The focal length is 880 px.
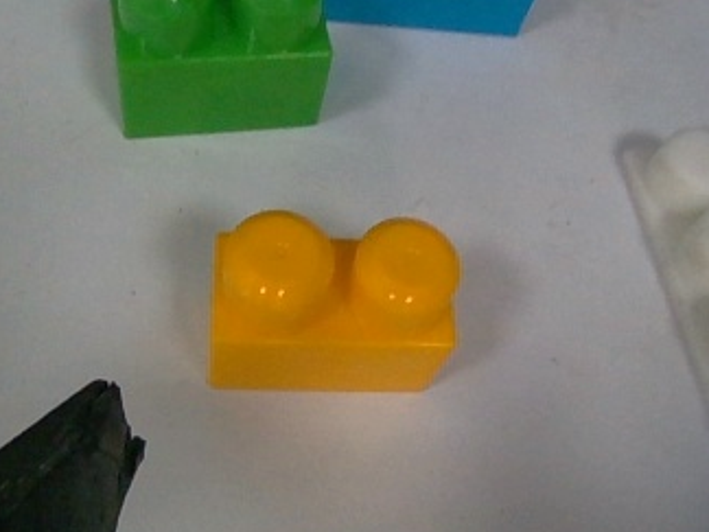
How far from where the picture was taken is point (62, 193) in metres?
0.268

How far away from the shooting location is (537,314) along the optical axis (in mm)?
278

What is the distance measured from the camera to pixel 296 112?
0.935ft

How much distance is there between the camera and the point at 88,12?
0.990ft

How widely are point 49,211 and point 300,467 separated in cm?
10.7

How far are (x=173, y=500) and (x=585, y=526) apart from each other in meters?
0.116

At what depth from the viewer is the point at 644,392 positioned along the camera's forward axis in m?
0.272

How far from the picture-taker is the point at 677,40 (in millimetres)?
349

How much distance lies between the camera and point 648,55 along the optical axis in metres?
0.342

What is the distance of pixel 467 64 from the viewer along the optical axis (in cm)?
32.1

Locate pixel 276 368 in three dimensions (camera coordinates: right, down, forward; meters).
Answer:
(-0.020, 0.027, 0.233)

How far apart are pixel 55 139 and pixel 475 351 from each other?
147 millimetres

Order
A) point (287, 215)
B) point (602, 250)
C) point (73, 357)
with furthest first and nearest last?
1. point (602, 250)
2. point (73, 357)
3. point (287, 215)

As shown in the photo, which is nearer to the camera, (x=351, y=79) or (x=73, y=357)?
(x=73, y=357)

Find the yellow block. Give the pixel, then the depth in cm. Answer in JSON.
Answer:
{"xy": [335, 301], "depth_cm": 22.2}

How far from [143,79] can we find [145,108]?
13mm

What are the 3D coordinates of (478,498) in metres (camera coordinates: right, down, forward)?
(0.035, 0.066, 0.248)

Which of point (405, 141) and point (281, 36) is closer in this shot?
point (281, 36)
